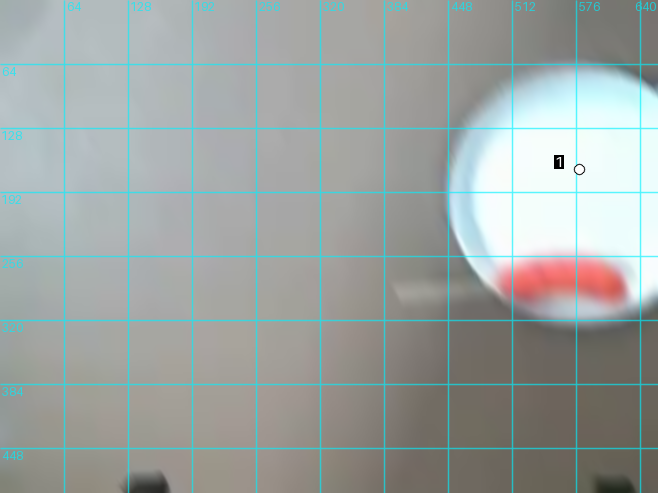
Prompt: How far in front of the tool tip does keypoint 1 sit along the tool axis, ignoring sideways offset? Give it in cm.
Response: approximately 38.6 centimetres

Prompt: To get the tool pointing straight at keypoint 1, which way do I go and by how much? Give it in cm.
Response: 12.0 centimetres right / 5.9 centimetres up

